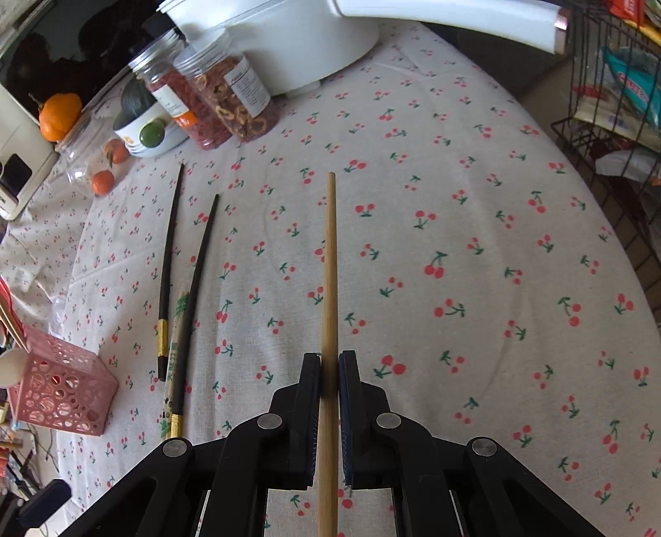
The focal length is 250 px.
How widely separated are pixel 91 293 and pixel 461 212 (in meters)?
0.401

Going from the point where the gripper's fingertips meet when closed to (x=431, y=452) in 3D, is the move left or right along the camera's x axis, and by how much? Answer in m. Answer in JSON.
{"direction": "right", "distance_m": 0.024}

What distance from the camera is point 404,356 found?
16.1 centimetres

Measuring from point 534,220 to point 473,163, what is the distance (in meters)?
0.063

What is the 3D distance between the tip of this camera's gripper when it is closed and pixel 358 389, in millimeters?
36

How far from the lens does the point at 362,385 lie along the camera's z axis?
0.326 feet

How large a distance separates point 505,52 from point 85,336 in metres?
0.889

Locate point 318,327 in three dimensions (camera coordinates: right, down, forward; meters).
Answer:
(-0.008, 0.030, 0.186)

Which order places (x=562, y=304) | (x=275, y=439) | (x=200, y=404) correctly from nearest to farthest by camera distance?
1. (x=275, y=439)
2. (x=562, y=304)
3. (x=200, y=404)

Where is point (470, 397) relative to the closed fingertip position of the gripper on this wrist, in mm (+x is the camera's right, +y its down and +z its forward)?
(70, 26, 9)

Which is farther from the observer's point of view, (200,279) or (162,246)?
(162,246)

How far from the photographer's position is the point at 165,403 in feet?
0.634

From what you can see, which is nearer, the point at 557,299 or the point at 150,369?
the point at 557,299

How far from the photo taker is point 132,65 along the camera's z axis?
200 millimetres

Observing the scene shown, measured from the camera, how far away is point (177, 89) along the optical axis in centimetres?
23.5

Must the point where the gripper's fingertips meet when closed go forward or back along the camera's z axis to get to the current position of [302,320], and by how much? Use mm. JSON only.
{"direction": "forward", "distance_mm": 62}

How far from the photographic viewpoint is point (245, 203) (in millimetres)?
253

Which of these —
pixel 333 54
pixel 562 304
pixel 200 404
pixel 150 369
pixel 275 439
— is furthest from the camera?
pixel 333 54

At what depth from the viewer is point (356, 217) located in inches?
8.24

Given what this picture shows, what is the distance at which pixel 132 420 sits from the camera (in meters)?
0.203

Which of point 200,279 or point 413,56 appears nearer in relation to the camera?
point 200,279

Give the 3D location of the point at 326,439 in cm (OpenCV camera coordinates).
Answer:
(-0.2, 6.2, 10.6)

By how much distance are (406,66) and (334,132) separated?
12.6 centimetres

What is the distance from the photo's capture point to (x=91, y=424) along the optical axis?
19.7 cm

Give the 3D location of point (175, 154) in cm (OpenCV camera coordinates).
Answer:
(-20.5, -16.2, 34.0)

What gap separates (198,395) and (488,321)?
0.638 ft

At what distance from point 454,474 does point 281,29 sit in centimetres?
33.3
